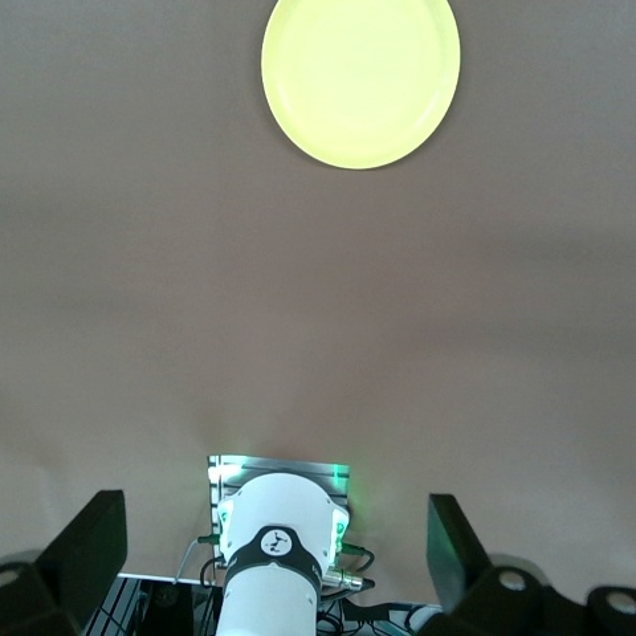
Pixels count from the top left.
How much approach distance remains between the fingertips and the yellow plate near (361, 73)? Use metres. 0.354 m
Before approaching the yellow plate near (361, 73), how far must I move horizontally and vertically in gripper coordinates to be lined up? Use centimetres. 5.7 cm right / 25.5 cm up
